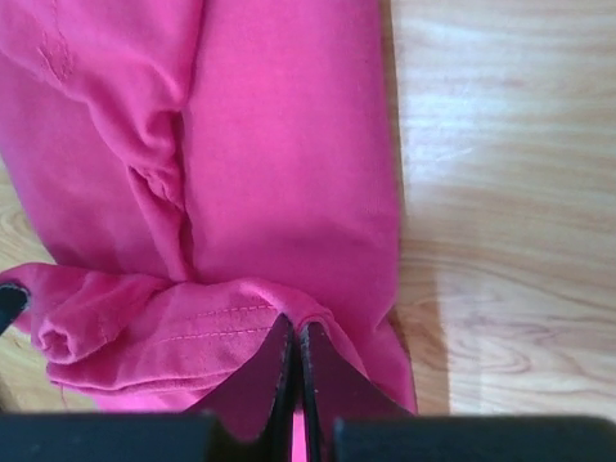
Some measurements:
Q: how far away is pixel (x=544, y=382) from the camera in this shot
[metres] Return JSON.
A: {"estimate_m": 0.142}
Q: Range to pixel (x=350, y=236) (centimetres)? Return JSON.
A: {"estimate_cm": 15.2}
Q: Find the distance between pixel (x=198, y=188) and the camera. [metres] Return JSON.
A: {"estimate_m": 0.180}
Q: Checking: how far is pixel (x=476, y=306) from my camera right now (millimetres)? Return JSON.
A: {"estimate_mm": 144}
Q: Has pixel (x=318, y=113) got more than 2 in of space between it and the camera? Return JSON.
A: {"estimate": true}
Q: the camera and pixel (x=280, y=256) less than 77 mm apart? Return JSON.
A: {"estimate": false}
